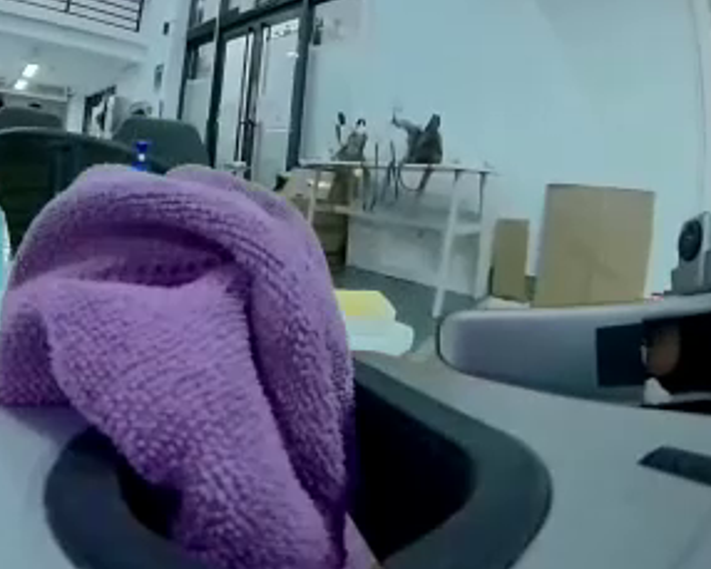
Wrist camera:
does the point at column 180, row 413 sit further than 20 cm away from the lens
No.
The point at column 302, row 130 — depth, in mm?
3488 mm.
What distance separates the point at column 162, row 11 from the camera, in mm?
4041 mm.
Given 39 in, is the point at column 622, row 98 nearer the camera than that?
No.
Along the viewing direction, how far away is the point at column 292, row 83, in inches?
134.7 in.
